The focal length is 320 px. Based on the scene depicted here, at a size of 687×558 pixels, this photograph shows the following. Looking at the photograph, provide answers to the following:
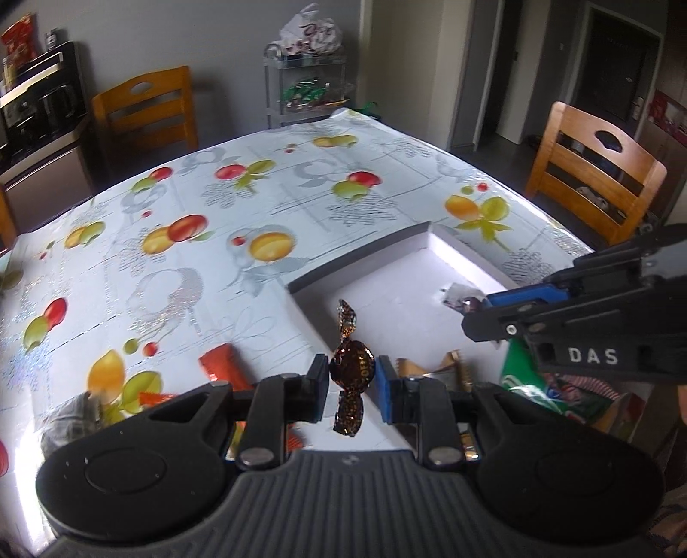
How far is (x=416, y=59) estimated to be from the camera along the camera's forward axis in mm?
1815

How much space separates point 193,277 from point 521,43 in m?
3.52

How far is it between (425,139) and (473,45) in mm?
917

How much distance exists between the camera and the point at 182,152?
3.802ft

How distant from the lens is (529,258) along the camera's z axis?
1.269ft

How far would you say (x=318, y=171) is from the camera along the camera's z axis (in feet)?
1.70

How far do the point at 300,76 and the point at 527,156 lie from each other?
7.939 ft

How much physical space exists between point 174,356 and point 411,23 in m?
2.32

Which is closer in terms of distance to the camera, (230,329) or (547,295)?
(547,295)

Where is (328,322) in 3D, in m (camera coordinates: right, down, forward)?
(-0.020, 0.034, 0.304)

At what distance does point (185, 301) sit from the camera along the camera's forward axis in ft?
1.05

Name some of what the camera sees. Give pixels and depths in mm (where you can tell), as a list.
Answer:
- brown twist-wrapped candy (352, 372): 151 mm
- green packet (522, 369): 196 mm
- orange bar (221, 365): 261 mm
- grey packet (71, 414)

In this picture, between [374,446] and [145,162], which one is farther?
[145,162]

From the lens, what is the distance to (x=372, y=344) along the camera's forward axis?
0.29 metres

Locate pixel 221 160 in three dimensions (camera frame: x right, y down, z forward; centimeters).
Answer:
(-24.6, -24.4, 54.7)

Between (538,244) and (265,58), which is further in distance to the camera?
(265,58)

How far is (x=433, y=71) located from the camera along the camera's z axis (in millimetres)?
1963

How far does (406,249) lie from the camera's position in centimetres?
37.1
